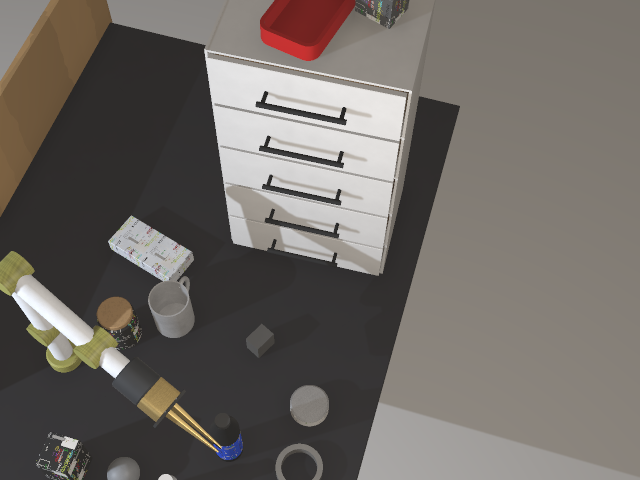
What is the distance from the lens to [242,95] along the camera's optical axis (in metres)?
1.623

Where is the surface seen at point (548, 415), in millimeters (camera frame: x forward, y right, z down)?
(2865, 743, 570)

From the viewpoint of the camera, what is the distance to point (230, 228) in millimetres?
2092

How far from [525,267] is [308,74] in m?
1.807

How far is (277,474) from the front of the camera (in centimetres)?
183.4

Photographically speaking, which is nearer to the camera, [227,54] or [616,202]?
[227,54]

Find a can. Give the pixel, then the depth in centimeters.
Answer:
(309, 405), 189.8 centimeters

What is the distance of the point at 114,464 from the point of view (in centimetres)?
180.2

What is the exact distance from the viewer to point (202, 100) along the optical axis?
7.721ft

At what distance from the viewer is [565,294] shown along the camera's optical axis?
3086 millimetres

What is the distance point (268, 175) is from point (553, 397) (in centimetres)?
152.3

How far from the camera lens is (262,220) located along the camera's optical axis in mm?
1998

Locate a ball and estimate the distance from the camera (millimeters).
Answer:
(123, 469), 1792 millimeters

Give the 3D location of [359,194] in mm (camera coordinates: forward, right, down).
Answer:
(1810, 81, -93)

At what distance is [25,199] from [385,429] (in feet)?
4.410

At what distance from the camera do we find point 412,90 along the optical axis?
5.001ft

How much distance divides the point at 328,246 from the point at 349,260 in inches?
2.66

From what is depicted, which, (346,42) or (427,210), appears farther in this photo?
(427,210)

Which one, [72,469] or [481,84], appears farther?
[481,84]
